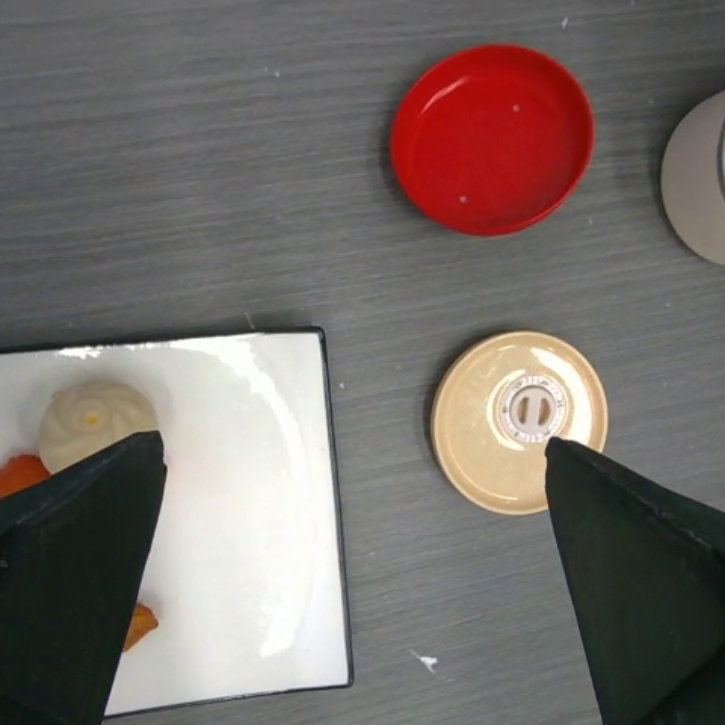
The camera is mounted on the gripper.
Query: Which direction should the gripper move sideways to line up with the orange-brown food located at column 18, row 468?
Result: left
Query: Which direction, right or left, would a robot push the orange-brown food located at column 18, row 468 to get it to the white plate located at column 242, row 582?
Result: right
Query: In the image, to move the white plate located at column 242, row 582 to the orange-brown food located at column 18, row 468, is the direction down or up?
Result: up
